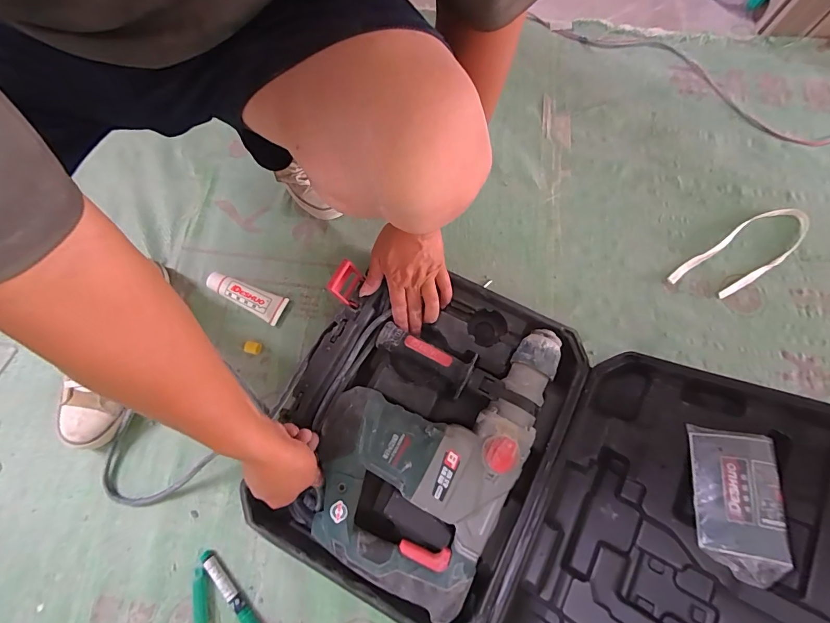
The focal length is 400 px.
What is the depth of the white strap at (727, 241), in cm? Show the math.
Opposite edges: (672, 284), (781, 209)
Physical size ≈ 21.2 cm
Apparent size = sqrt((781 - 672)^2 + (284 - 209)^2) = 132 px
Distance = focal length * physical size / apparent size = 400 * 21.2 / 132 = 64.2 cm
